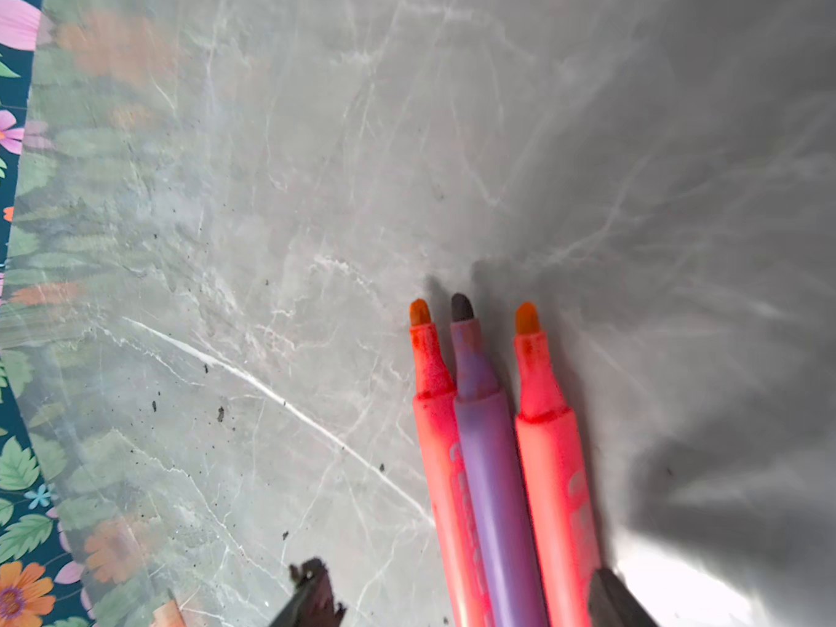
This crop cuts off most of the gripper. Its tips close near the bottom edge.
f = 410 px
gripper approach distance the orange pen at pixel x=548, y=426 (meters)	0.021
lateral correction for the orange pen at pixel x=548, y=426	right
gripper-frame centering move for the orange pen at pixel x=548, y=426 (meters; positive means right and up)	0.023, 0.029
